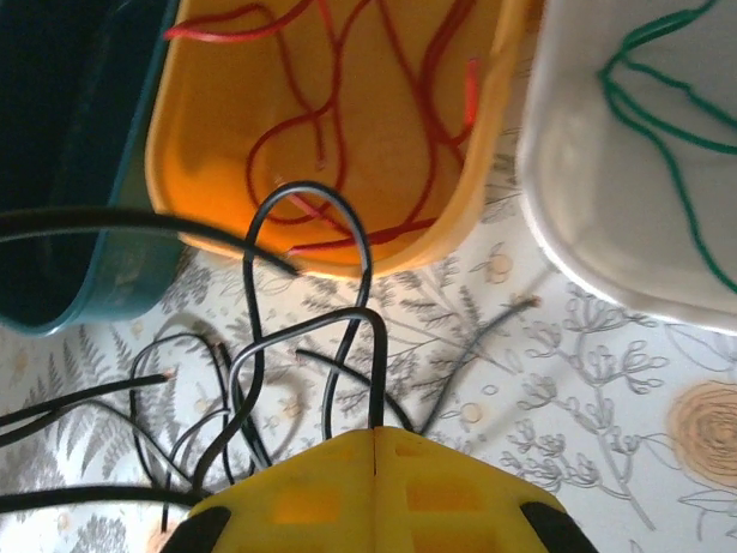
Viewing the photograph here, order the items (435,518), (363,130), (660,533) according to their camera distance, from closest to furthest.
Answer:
1. (435,518)
2. (660,533)
3. (363,130)

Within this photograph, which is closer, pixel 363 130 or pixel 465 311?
pixel 465 311

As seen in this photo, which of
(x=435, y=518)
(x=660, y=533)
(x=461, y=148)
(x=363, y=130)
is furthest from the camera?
(x=363, y=130)

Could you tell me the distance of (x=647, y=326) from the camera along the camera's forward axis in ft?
0.62

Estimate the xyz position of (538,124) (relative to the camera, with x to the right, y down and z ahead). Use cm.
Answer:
(5.6, -5.0, 15.2)

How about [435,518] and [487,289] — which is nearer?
[435,518]

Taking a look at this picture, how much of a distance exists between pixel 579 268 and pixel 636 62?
0.12 meters

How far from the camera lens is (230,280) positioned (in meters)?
0.28

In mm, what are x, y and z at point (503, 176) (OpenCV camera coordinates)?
(64, -47, 219)

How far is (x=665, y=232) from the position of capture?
187 mm

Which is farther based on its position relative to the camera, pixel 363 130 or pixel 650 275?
pixel 363 130

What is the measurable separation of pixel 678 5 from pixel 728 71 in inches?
1.40

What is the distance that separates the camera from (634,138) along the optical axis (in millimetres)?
195

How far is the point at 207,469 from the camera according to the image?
26.2 cm

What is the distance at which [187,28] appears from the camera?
0.729 ft

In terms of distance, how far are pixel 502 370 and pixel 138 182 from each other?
0.20 m

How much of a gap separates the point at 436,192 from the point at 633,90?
0.307ft

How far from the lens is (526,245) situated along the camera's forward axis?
212 millimetres

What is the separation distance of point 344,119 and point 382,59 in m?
0.04

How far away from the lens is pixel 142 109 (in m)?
0.23

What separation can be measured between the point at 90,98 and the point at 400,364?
304mm

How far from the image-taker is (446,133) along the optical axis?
0.23m

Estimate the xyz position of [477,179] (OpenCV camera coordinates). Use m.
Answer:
(0.037, -0.033, 0.159)
